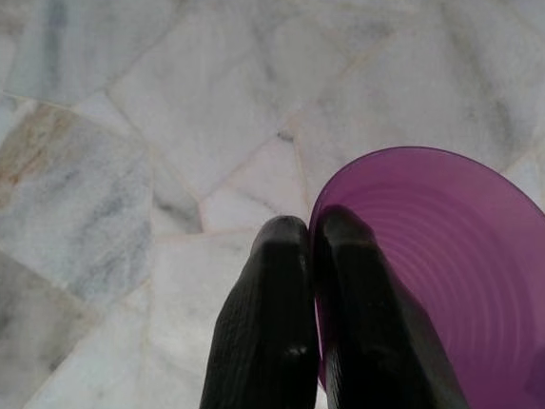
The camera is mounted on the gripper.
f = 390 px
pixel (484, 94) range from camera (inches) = 26.4
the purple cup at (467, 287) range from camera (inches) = 4.8
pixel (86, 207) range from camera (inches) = 31.5
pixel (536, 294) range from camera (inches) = 4.3
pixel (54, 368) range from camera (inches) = 30.8
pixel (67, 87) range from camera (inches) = 33.4
